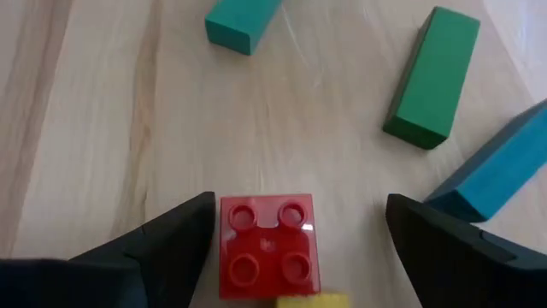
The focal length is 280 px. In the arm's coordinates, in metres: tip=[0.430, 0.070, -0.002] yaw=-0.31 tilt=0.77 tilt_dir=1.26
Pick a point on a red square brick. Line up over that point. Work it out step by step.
Red square brick: at (269, 248)
Going straight down, the gripper lands at: (301, 202)
Gap right in the image ≈ -0.012 m
Gap up in the image ≈ -0.019 m
Image right, in the arm's axes = (cos(yaw), sin(yaw)) = (cos(-0.31), sin(-0.31)) = (0.952, -0.305)
Image up, in the arm's axes = (-sin(yaw), cos(yaw)) = (0.305, 0.952)
Move = gap right × image right + gap up × image up = -0.012 × (0.952, -0.305) + (-0.019) × (0.305, 0.952) = (-0.017, -0.014) m
Goal = tip + move = (0.430, 0.070) + (-0.017, -0.014) = (0.413, 0.056) m
Distance to move = √((-0.017)² + (-0.014)²) = 0.022 m
Lined up before the move (within 0.02 m)? 0.022 ≥ 0.02, so no
